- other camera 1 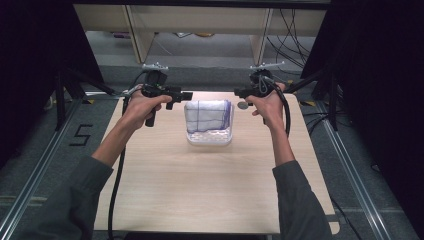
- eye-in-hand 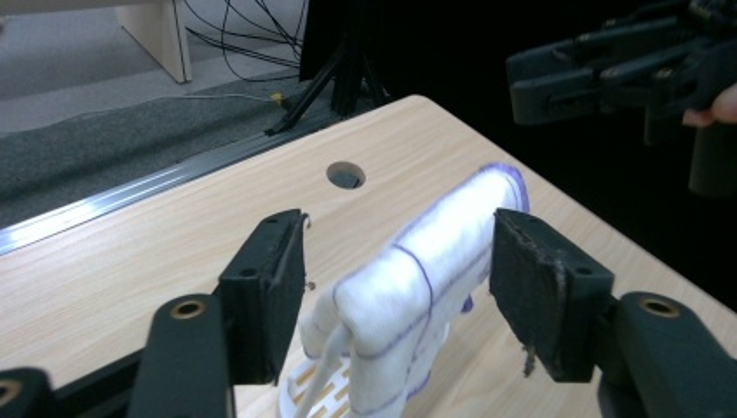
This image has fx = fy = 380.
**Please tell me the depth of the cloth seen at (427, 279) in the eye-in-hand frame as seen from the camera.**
about 15.5 cm

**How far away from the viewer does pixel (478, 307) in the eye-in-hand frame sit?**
about 38.3 cm

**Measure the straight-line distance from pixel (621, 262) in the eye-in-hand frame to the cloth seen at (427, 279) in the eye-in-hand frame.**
about 43.4 cm

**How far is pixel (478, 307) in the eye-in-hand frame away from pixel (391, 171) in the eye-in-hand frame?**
about 20.3 cm

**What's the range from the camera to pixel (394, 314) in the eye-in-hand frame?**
about 14.2 cm

